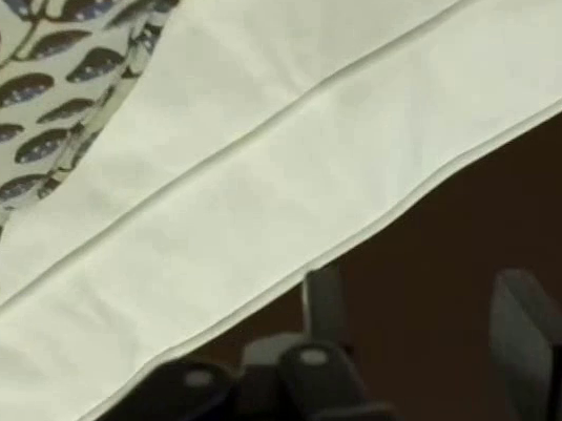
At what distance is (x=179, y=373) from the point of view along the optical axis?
0.383 ft

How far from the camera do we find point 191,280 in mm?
410

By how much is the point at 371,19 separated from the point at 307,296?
0.235 meters

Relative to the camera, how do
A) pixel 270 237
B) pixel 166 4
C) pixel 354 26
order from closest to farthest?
pixel 166 4 < pixel 354 26 < pixel 270 237

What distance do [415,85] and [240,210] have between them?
0.354 ft

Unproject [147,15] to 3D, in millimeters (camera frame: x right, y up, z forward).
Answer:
(-44, 64, 255)

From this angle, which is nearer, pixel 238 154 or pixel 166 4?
pixel 166 4

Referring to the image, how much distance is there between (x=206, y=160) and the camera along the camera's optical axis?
0.379 m

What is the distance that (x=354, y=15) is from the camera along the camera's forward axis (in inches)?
14.02

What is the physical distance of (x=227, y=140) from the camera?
0.377 meters

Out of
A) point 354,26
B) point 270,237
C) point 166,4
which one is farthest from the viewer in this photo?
point 270,237

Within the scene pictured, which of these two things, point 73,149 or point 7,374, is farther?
point 7,374

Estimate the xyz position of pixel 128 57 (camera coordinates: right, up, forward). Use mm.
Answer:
(-53, 53, 269)

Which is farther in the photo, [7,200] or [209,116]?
[209,116]

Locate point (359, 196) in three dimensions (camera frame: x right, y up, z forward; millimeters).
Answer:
(42, 7, 415)

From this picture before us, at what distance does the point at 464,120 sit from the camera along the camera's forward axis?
40.9cm

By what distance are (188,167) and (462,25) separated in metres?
0.147

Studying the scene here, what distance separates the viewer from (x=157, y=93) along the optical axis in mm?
356

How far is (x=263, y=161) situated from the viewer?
0.387 m

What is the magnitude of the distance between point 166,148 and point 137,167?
0.055 ft

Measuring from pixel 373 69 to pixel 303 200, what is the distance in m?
0.077

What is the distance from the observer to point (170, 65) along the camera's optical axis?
35.1cm

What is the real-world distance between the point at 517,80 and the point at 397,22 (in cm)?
8.2
